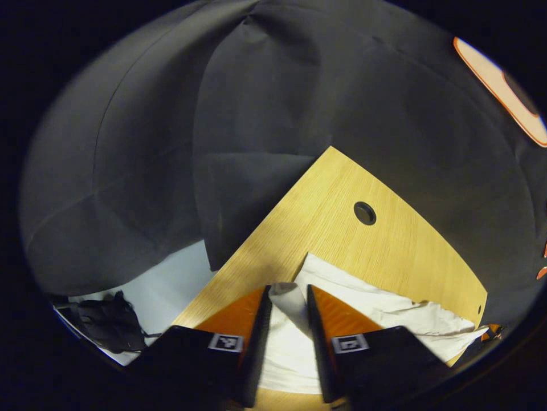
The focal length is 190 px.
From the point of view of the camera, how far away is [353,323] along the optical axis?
7.3cm

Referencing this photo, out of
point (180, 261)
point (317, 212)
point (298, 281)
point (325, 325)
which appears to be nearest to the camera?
point (325, 325)

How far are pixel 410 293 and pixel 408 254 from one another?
0.106m

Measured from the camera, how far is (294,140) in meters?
0.425

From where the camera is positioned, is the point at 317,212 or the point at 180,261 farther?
the point at 180,261

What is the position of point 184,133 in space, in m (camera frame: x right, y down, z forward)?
(-0.192, -0.172, 0.329)

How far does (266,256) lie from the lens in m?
0.250

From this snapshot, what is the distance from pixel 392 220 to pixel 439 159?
0.203 m

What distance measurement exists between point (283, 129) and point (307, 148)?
0.317 ft

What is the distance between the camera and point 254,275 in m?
0.229

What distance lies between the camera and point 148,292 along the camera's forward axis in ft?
2.200

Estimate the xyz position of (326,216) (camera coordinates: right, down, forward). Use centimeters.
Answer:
(9.7, 2.3, 32.1)

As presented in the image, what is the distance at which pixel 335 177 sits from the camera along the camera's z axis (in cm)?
39.3

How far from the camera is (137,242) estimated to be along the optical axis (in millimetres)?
498

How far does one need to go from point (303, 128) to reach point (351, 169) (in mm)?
171

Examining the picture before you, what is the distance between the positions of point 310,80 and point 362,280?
43.0 centimetres

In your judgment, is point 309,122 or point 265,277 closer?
point 265,277

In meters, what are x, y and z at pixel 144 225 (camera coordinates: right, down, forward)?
(-0.412, 0.070, 0.471)

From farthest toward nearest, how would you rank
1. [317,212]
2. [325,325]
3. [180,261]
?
[180,261], [317,212], [325,325]

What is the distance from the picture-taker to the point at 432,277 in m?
0.299

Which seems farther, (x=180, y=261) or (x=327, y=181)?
(x=180, y=261)

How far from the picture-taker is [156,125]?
0.868ft

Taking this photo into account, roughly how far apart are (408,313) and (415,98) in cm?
46.7
